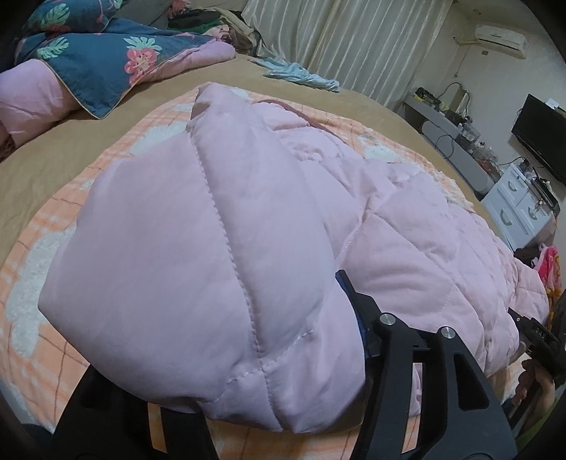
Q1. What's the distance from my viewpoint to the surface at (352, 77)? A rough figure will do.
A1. The camera is 212 centimetres from the surface at (352, 77).

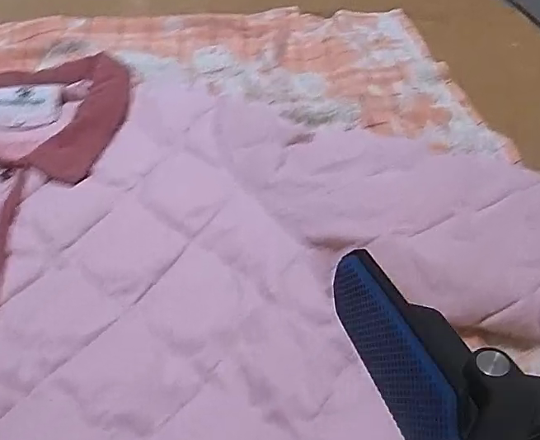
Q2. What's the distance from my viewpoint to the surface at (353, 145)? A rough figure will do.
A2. The camera is 45 centimetres from the surface at (353, 145).

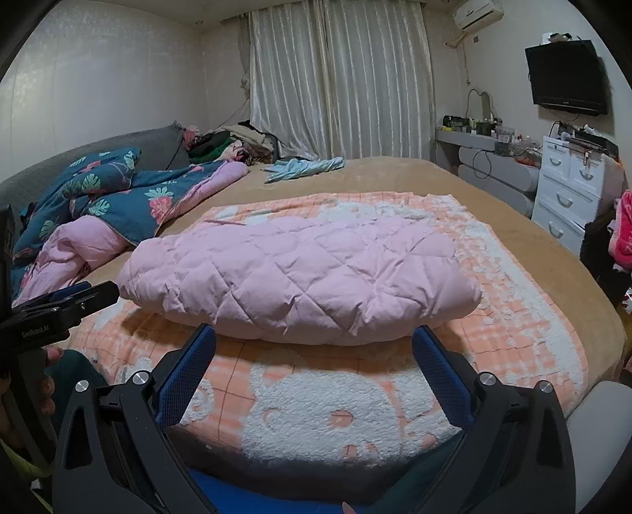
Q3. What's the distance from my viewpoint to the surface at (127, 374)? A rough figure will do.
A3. The camera is 28 centimetres from the surface at (127, 374).

